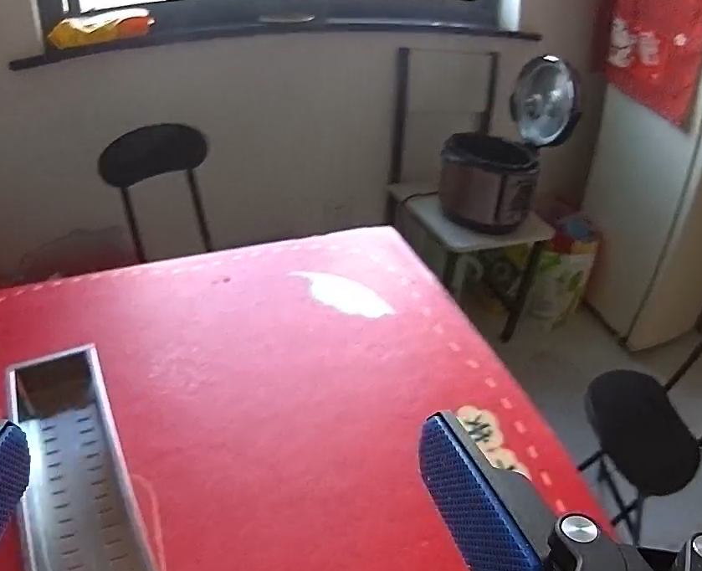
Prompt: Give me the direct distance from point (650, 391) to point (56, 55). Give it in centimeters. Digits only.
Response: 153.5

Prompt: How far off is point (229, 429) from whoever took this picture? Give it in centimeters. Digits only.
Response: 46.4

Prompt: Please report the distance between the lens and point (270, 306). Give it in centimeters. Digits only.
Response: 61.3

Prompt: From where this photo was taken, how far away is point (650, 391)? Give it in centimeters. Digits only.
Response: 96.0

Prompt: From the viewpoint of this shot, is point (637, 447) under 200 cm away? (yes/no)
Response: Yes

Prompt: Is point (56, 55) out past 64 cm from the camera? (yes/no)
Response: Yes

